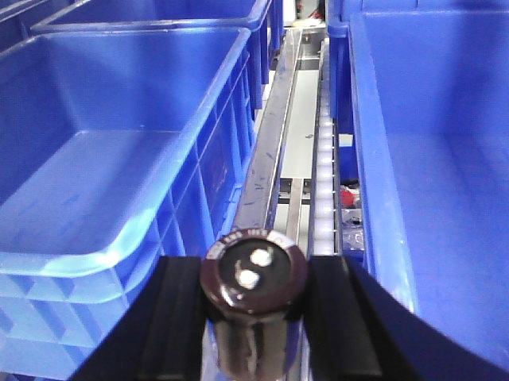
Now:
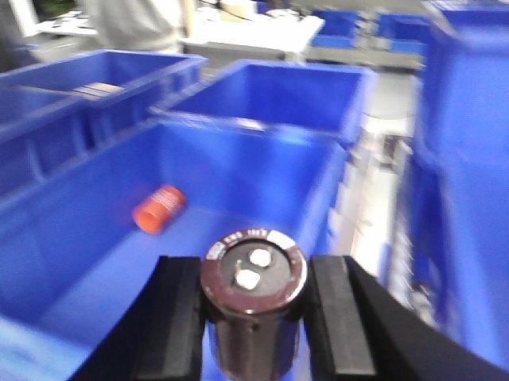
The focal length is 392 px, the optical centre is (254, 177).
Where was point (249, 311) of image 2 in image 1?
moved
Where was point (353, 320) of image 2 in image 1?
on the gripper
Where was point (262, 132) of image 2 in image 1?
[162, 28]
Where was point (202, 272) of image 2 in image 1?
on the gripper
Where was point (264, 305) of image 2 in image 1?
moved
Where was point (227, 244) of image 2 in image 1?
on the gripper
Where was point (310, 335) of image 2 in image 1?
on the gripper
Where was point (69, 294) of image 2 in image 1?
out of view
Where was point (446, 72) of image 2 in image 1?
out of view
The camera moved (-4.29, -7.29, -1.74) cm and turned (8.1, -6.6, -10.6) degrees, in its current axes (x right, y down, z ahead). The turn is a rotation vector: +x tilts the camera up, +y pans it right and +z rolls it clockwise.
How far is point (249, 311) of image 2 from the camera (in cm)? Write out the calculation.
Match in image 1: it moved, so can't triangulate
Depth ≈ 9.0 cm
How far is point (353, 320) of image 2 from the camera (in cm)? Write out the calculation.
Match in image 1: it moves with the camera, so can't triangulate
Depth ≈ 8.5 cm
